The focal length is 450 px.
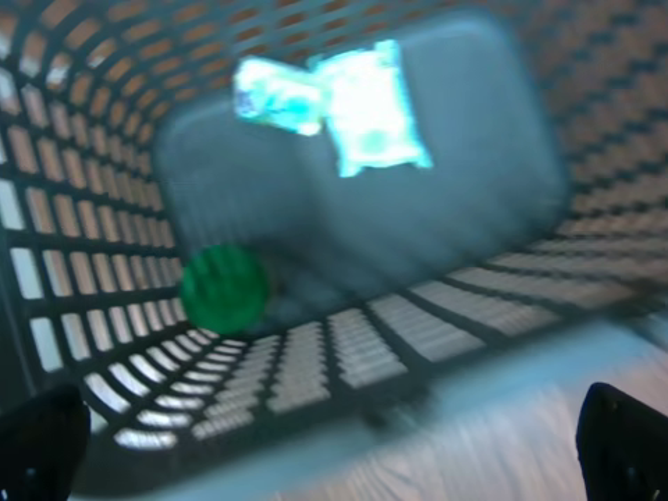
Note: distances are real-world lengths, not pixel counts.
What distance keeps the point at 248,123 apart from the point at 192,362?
227mm

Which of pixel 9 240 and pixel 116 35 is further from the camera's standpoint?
pixel 116 35

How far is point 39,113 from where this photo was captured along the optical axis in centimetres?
26.0

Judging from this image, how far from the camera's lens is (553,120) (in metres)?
0.41

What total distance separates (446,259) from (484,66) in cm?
18.7

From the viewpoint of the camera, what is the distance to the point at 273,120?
40.1cm

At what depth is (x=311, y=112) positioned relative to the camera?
0.39 m

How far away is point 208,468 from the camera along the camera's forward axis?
0.17 metres

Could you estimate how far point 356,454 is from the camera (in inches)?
6.54

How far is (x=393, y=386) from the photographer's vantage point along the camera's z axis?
189mm

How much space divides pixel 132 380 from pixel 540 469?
1.266 feet

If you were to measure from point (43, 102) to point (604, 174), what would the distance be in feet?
1.36

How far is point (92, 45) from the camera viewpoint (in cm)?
29.6

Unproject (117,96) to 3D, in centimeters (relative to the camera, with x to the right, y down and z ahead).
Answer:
(-16.9, -12.0, 34.3)

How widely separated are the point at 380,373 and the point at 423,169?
25.9cm

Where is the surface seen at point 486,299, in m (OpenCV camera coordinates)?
(0.093, 0.030, 0.283)

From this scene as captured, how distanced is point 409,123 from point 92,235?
28.3cm

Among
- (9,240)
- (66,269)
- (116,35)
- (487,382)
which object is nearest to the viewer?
(487,382)

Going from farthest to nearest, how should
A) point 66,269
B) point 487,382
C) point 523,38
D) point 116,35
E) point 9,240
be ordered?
1. point 523,38
2. point 116,35
3. point 66,269
4. point 9,240
5. point 487,382

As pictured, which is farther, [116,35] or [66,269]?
[116,35]

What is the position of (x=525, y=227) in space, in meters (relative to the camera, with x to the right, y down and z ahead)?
(0.173, -0.021, 0.419)

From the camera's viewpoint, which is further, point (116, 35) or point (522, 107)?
point (522, 107)

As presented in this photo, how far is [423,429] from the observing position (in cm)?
17.0
